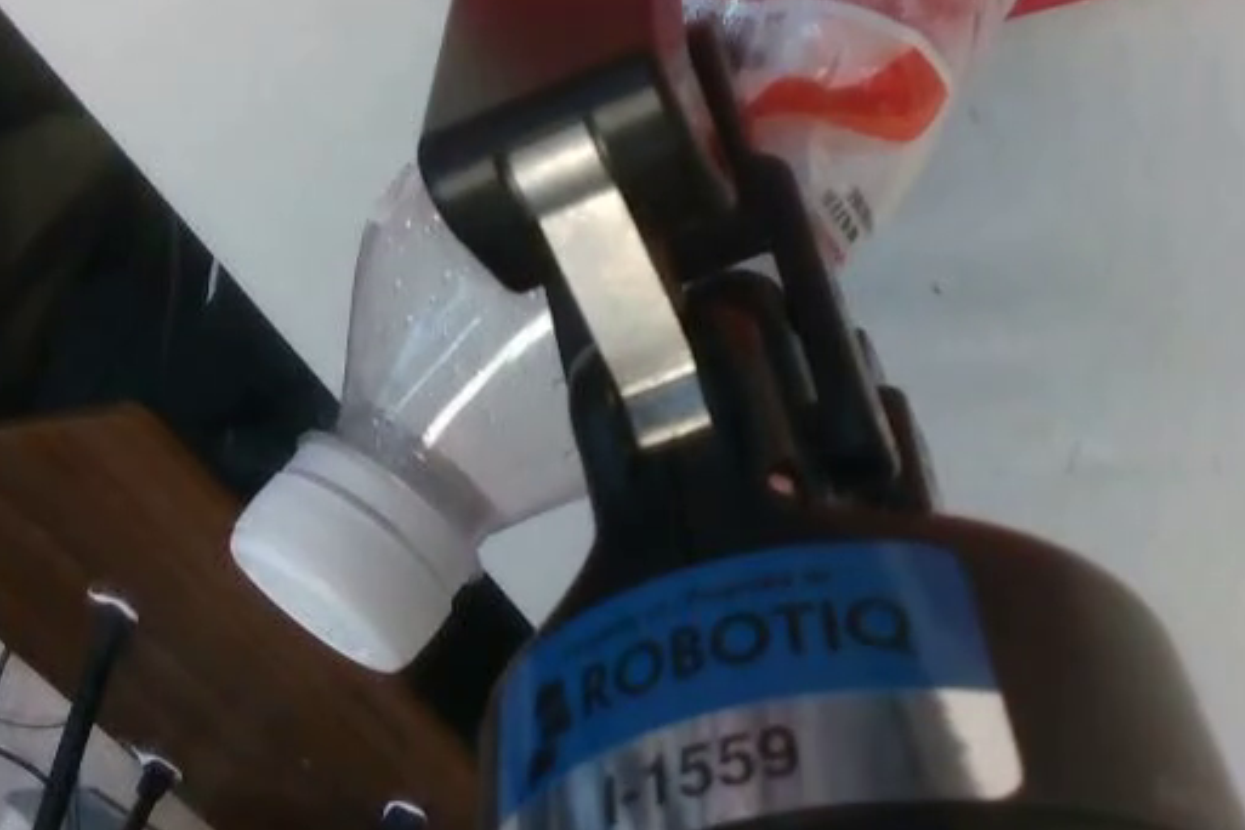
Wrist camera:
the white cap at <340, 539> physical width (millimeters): 43
